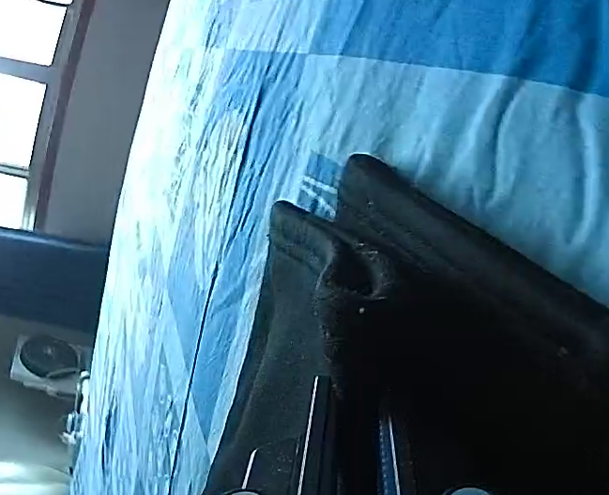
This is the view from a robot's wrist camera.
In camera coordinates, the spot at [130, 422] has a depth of 28.6 in.
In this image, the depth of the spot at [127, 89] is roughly 117.7 in.
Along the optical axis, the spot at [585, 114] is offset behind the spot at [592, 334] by 0.8 in.
